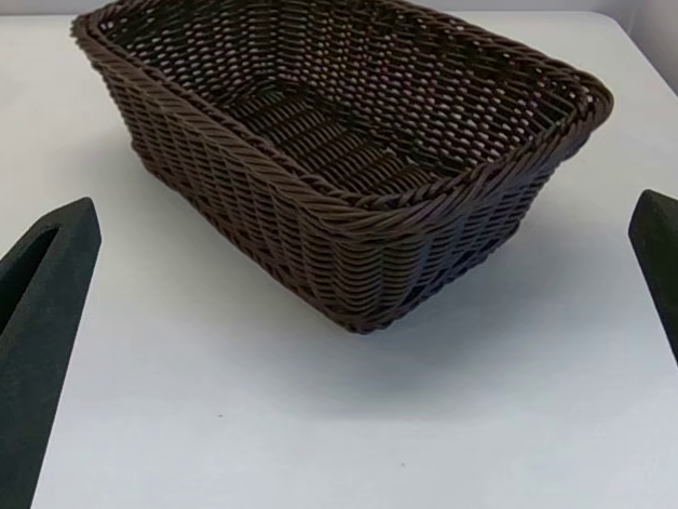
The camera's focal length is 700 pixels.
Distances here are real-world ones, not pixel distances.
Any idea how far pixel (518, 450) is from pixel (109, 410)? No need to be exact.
0.18 m
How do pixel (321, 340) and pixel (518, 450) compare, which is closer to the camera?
pixel (518, 450)
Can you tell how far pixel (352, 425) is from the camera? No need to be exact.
0.31 m
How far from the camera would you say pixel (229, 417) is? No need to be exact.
0.32 m
